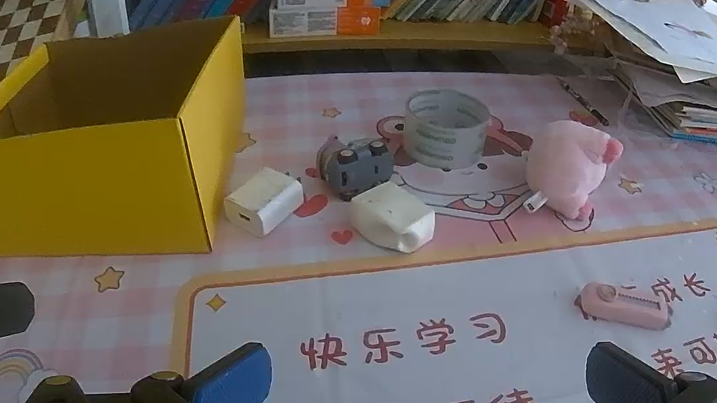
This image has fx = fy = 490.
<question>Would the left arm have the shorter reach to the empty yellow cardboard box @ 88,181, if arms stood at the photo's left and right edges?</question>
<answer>Yes.</answer>
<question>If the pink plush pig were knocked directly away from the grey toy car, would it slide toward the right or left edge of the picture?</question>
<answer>Right.</answer>
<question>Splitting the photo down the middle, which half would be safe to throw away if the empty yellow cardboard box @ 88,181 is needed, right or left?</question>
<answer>Right.</answer>
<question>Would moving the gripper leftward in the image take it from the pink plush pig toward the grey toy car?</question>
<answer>Yes.</answer>
